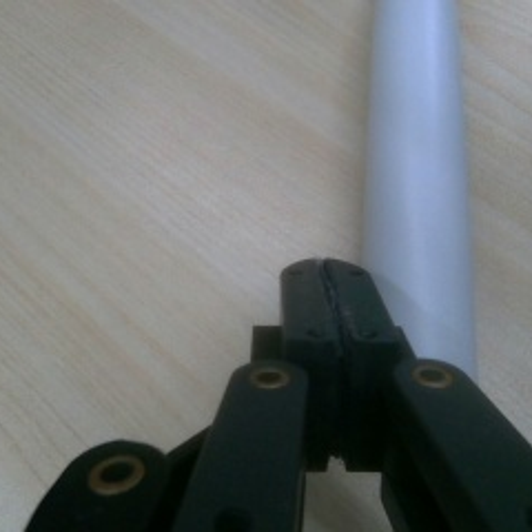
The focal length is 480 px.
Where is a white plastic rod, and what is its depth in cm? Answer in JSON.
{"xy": [415, 247], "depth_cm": 10.8}
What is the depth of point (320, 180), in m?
0.141
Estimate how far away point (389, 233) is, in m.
0.123
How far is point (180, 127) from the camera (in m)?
0.149
